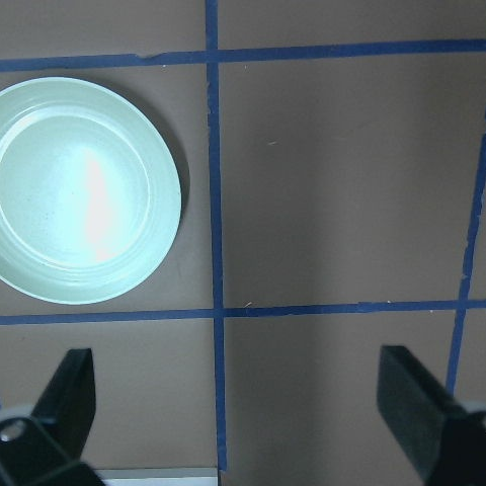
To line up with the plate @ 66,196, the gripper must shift left.
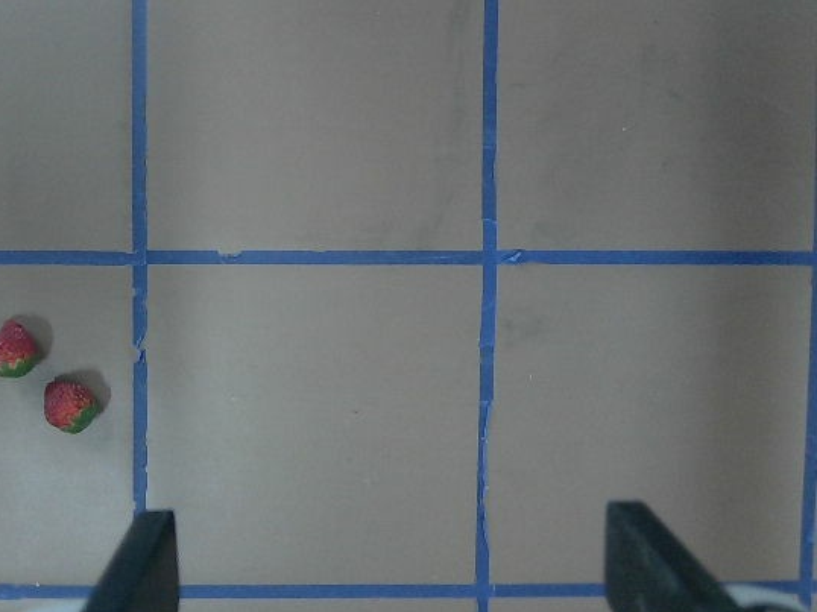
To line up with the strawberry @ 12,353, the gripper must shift left.
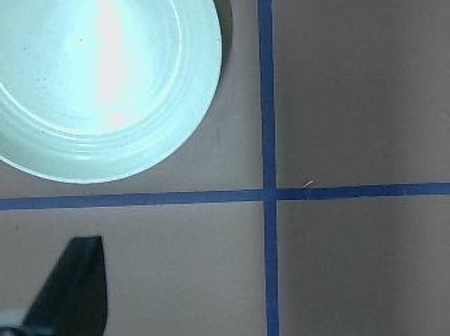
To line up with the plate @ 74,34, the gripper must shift left.
